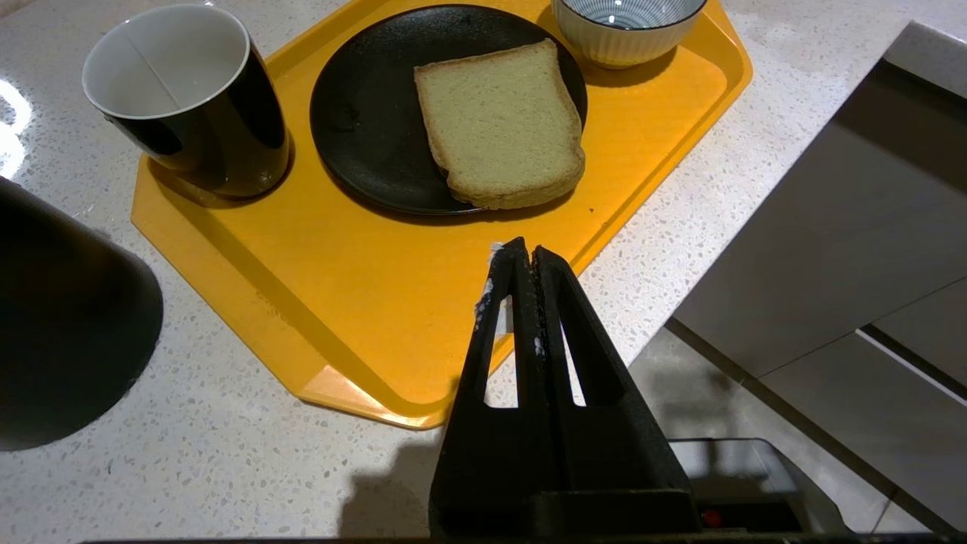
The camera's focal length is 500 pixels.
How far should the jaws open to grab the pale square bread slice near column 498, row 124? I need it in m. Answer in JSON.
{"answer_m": 0.103}
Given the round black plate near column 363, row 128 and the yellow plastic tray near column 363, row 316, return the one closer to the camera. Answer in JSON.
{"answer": "yellow plastic tray"}
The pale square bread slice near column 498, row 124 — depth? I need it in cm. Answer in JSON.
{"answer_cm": 34.2}
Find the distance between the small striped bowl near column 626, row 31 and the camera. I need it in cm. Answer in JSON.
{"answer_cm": 33.2}
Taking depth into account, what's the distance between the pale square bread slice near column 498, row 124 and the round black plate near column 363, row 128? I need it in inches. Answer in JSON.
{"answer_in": 3.9}
